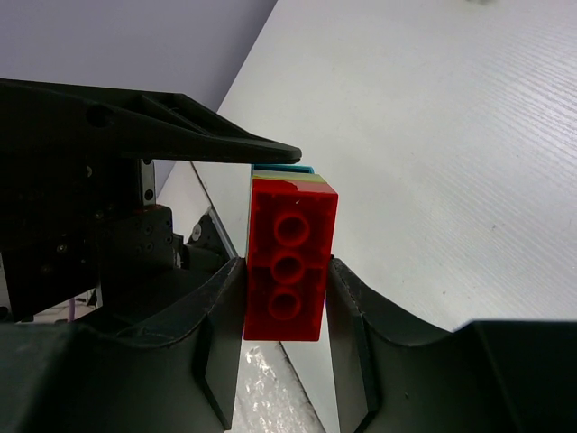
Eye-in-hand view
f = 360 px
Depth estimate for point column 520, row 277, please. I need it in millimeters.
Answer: Maybe 267 millimeters.
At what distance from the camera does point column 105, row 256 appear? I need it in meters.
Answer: Maybe 0.170 meters.
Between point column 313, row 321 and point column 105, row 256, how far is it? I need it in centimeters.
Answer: Best guess: 10.4 centimeters.
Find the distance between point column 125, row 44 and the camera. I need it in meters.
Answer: It's roughly 0.573 meters from the lens.
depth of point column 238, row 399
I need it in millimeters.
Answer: Its depth is about 473 millimeters.
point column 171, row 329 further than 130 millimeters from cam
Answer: no
